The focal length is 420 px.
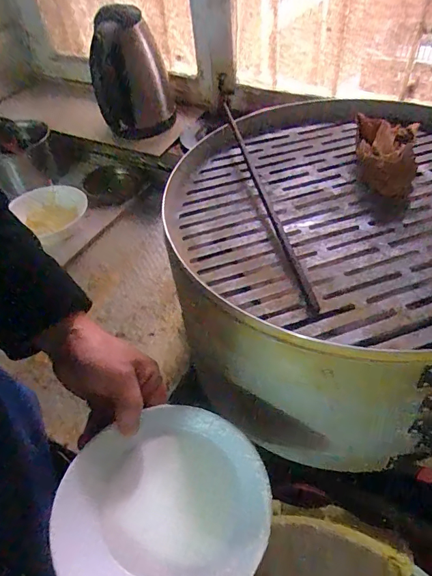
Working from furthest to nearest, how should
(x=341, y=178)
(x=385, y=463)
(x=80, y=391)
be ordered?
(x=341, y=178)
(x=385, y=463)
(x=80, y=391)

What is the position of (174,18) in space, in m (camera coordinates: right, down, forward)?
(-0.093, -0.612, 0.996)

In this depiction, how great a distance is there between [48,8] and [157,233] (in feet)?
2.531

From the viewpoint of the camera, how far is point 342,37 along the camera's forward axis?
0.845 meters

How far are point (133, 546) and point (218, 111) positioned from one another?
929 mm

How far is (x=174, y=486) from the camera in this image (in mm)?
389

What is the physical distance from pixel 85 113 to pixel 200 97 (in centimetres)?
31.4

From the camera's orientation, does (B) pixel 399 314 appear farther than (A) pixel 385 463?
No

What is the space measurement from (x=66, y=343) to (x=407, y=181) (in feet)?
1.420

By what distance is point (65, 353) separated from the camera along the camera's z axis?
413 millimetres

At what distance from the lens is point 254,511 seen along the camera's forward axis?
1.164 ft

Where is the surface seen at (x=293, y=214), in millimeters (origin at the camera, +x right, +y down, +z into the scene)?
(92, -86, 500)

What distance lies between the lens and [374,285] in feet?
1.363

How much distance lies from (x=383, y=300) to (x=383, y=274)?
39mm

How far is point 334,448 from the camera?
0.466m

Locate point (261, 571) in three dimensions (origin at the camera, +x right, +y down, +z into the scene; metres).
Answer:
(0.052, 0.330, 0.469)

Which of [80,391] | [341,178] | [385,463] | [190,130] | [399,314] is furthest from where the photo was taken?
[190,130]

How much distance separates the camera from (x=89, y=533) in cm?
35.3

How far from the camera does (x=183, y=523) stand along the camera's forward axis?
1.205ft

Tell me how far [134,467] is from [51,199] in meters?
0.685

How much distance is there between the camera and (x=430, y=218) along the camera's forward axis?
489 millimetres

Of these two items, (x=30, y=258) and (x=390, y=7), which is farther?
(x=390, y=7)

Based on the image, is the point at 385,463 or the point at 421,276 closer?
the point at 421,276
